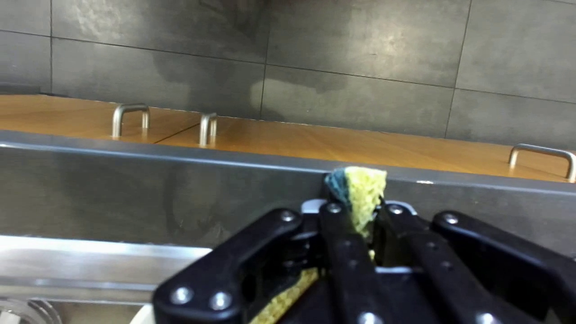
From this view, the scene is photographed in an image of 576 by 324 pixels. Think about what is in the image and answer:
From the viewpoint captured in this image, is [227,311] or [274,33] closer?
[227,311]

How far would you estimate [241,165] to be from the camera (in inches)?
6.73

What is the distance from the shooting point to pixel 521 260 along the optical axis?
0.099 metres

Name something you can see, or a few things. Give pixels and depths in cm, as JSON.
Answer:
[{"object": "sponge", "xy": [366, 186], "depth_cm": 14.6}]

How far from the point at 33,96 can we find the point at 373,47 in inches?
36.28

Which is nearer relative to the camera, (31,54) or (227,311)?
(227,311)

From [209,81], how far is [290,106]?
0.253 m

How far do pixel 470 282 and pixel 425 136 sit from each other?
3.560 ft

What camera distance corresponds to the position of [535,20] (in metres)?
1.040

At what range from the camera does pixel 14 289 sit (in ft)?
0.539

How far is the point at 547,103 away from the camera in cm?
109.3

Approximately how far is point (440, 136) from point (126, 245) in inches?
43.11

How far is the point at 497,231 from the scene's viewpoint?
113mm

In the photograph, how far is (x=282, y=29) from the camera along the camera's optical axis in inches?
38.50

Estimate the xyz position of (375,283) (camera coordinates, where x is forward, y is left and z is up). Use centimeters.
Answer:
(7.9, -2.1, -2.9)

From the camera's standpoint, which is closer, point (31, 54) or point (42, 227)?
point (42, 227)

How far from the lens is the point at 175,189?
0.169 m

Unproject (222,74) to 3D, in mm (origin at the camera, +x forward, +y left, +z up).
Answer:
(982, 199, 263)
